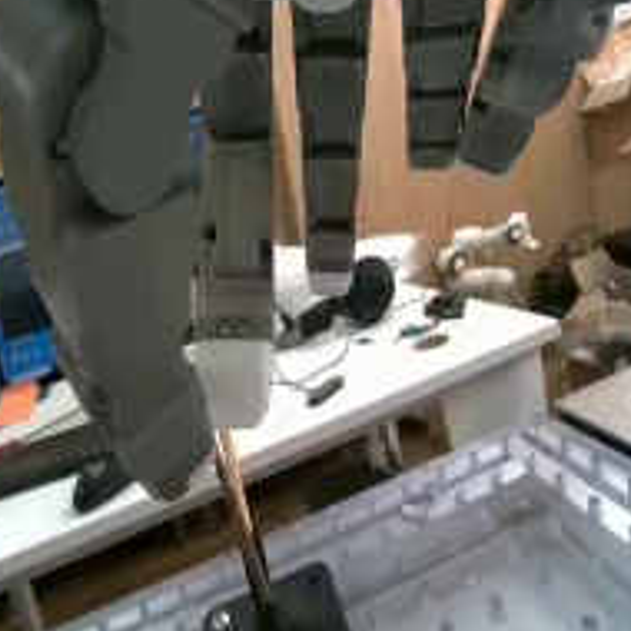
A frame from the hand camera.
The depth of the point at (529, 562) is 219 millimeters.
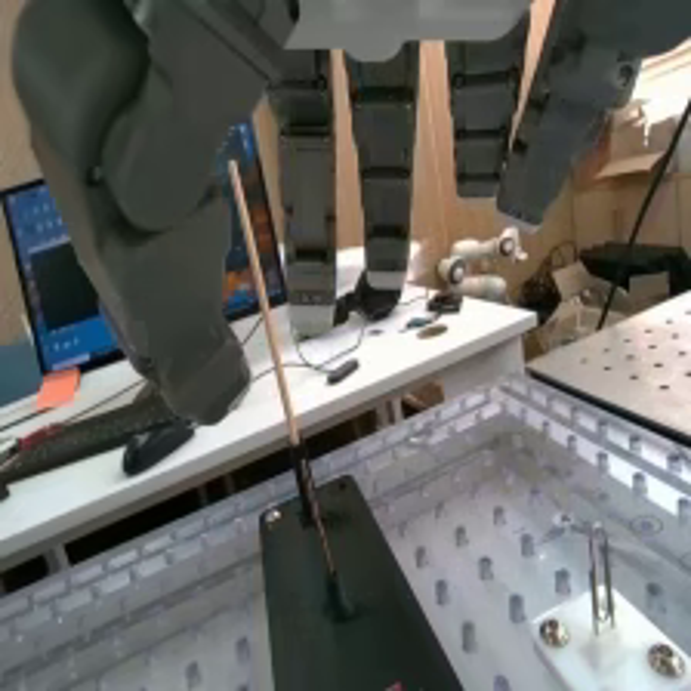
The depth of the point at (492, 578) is 204 millimeters.
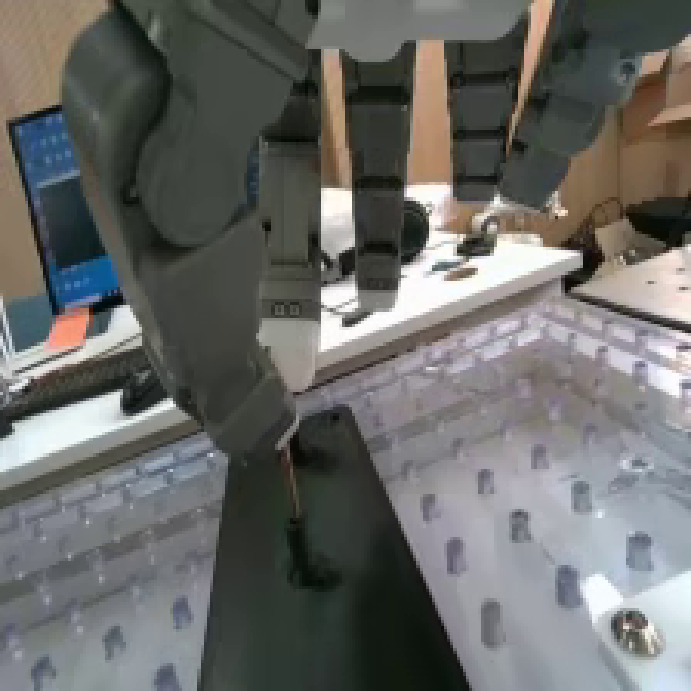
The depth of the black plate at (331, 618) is 125 millimeters.
